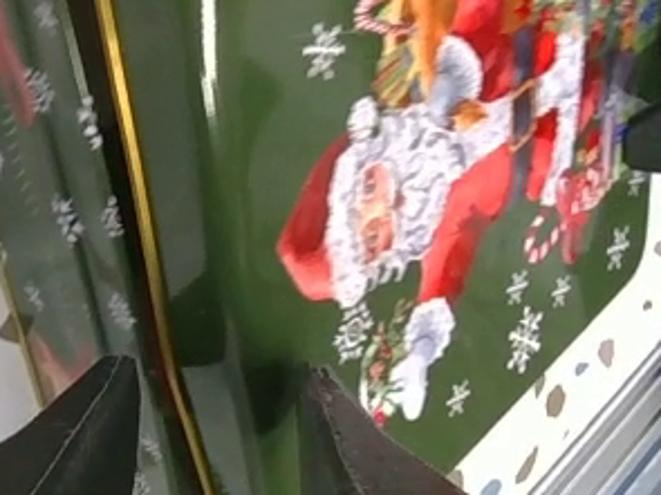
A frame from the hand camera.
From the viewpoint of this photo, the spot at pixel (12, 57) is 13.3 centimetres away.
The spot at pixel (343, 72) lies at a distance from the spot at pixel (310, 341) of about 4.6 centimetres.
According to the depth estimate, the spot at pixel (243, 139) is 12.7 centimetres from the camera.
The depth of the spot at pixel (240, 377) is 14.2 centimetres.
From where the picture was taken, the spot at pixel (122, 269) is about 13.9 centimetres away.
